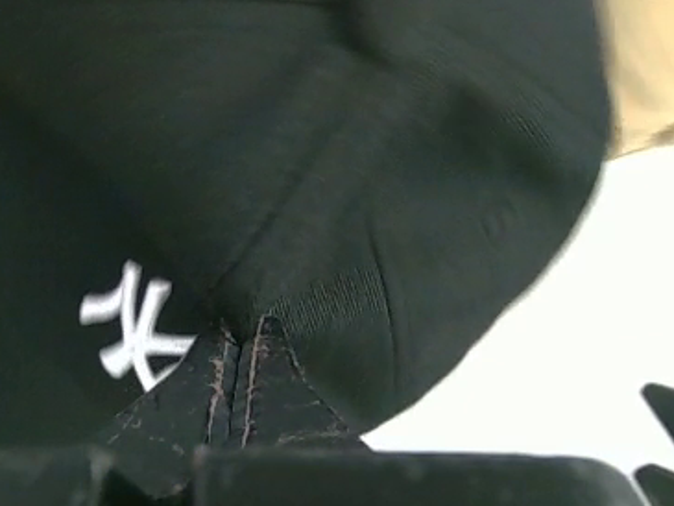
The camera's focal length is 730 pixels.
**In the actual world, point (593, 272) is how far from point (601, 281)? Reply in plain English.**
I get 0.015m.

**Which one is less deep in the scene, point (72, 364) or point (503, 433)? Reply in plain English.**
Closer: point (72, 364)

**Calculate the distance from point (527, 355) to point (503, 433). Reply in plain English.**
The distance is about 0.073m.

